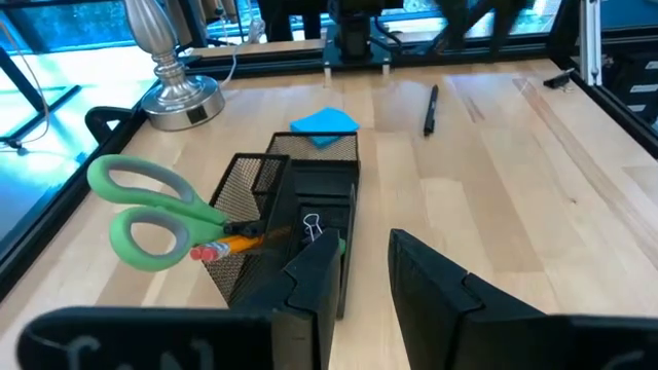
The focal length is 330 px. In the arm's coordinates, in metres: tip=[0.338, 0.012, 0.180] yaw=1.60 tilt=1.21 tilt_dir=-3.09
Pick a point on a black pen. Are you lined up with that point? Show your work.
Black pen: at (428, 128)
Where the gripper would land if lowered vertically: below the image
Error right in the image ~ 0.111 m
Error up in the image ~ 0.334 m
Image right, in the arm's axes = (cos(yaw), sin(yaw)) = (cos(1.60), sin(1.60)) = (-0.029, 1.000)
Image up, in the arm's axes = (-sin(yaw), cos(yaw)) = (-1.000, -0.029)
Move = error right * image right + error up * image up = 0.111 * (-0.029, 1.000) + 0.334 * (-1.000, -0.029) = (-0.337, 0.101) m
New position = tip + move = (0.338, 0.012) + (-0.337, 0.101) = (0.001, 0.113) m
Distance to move = sqrt((-0.337)**2 + 0.101**2) = 0.352 m
Lined up (within 0.02 m)? 0.352 >= 0.02, so no
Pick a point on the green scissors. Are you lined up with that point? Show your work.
Green scissors: at (183, 215)
Where the gripper would land if lowered vertically: below the image
Error right in the image ~ -0.114 m
Error up in the image ~ 0.084 m
Image right, in the arm's axes = (cos(yaw), sin(yaw)) = (cos(1.60), sin(1.60)) = (-0.029, 1.000)
Image up, in the arm's axes = (-sin(yaw), cos(yaw)) = (-1.000, -0.029)
Move = error right * image right + error up * image up = -0.114 * (-0.029, 1.000) + 0.084 * (-1.000, -0.029) = (-0.081, -0.116) m
New position = tip + move = (0.338, 0.012) + (-0.081, -0.116) = (0.257, -0.104) m
Distance to move = sqrt((-0.081)**2 + (-0.116)**2) = 0.141 m
Lined up (within 0.02 m)? 0.141 >= 0.02, so no
